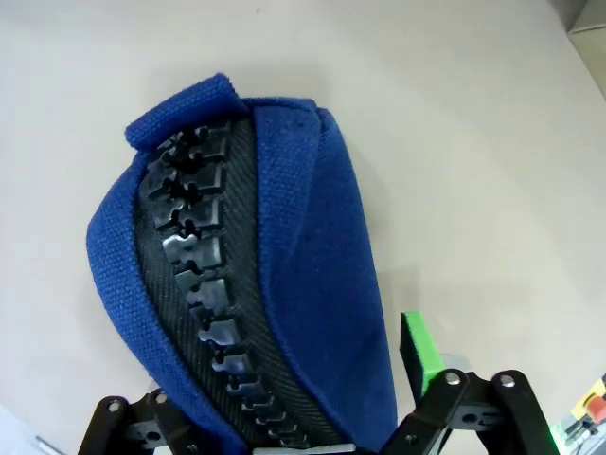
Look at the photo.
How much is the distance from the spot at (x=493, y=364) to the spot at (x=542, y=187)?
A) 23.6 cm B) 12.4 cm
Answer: B)
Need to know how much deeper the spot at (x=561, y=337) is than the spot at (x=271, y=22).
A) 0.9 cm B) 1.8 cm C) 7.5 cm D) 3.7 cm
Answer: C)
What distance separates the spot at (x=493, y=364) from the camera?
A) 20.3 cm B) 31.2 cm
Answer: A)
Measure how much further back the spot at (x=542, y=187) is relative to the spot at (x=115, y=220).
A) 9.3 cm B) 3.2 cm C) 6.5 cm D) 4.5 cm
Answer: A)
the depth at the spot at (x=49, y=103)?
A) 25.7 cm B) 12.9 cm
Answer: B)
